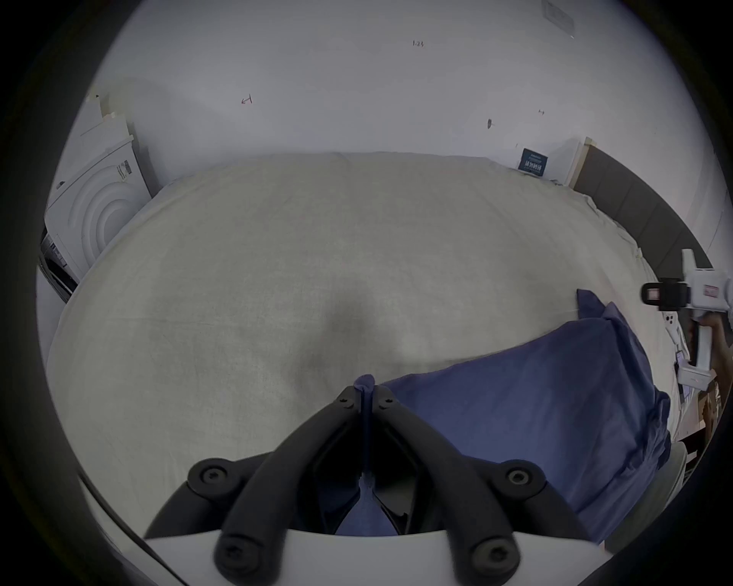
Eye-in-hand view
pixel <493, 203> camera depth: 43.5 cm.
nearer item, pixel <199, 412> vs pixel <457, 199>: Pixel <199, 412>.
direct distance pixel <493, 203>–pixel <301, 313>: 49.0 cm.
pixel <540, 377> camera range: 18.0 cm.
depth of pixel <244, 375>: 18.7 cm.
